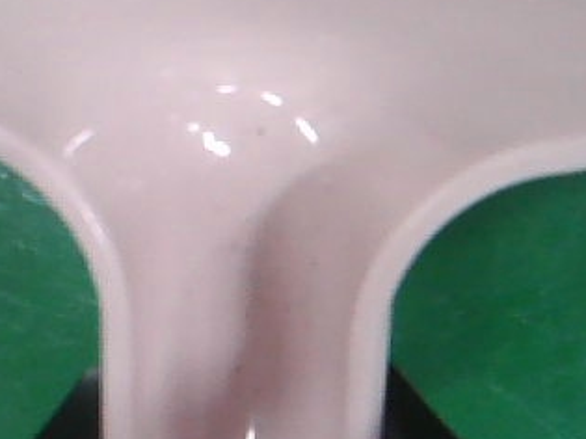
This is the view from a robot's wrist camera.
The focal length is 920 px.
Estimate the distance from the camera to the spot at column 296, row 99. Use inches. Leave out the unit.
4.5
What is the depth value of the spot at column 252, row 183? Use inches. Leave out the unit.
4.3
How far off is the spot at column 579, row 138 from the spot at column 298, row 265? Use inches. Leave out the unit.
1.9
